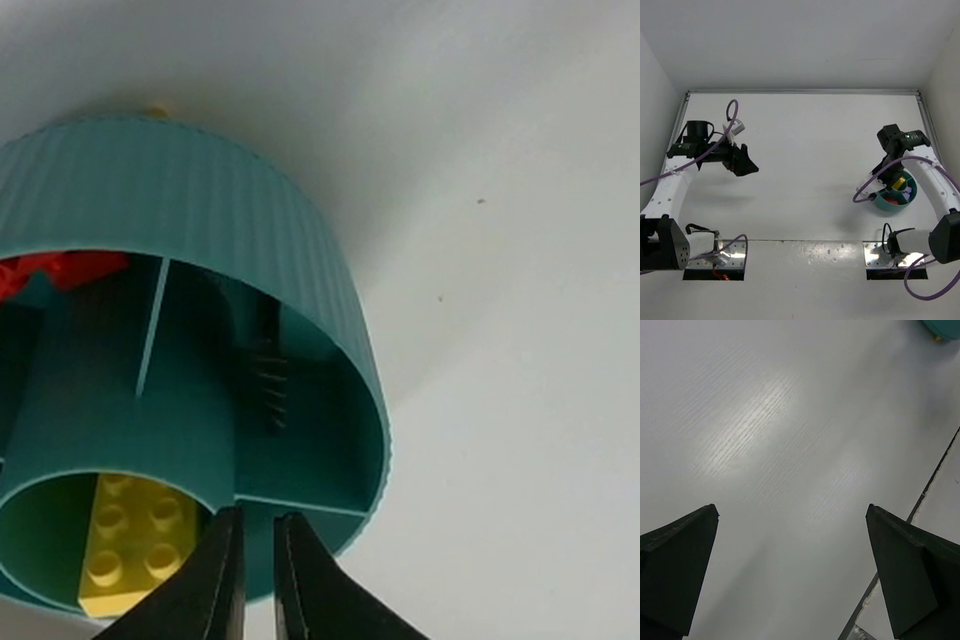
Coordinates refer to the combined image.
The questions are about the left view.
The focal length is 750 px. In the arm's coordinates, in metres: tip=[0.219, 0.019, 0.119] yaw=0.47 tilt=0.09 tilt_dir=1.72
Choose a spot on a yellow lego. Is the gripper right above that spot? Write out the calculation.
Yellow lego: at (138, 539)
Where the gripper would land: (246, 193)
Gap right in the picture ≈ -0.032 m
Gap up in the picture ≈ -0.047 m
Picture right, in the arm's axes = (cos(yaw), sin(yaw)) = (cos(0.47), sin(0.47)) = (0.892, 0.453)
Picture up, in the arm's axes = (-sin(yaw), cos(yaw)) = (-0.453, 0.892)
Move = gap right · picture right + gap up · picture up = -0.032 · (0.892, 0.453) + (-0.047) · (-0.453, 0.892) = (-0.007, -0.056) m
New position = tip + move = (0.219, 0.019) + (-0.007, -0.056) = (0.212, -0.037) m
Length of the move = √((-0.007)² + (-0.056)²) = 0.056 m
Lined up (within 0.02 m)? 0.056 ≥ 0.02, so no
